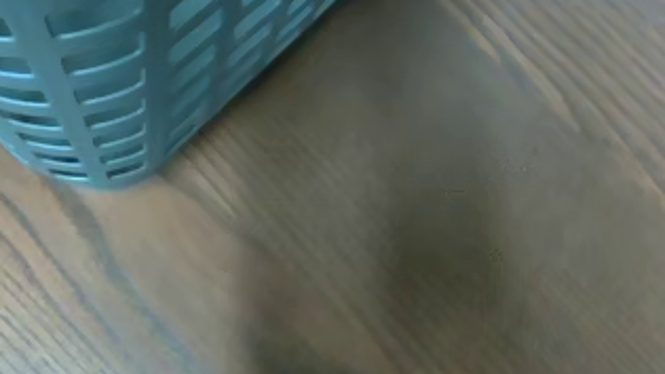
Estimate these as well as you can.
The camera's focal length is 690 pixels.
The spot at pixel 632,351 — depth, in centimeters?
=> 37.0
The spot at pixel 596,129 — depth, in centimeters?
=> 41.5
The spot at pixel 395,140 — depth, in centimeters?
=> 38.7
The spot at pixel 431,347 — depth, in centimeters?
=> 34.9
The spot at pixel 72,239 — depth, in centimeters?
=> 33.2
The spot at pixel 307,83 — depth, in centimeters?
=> 38.8
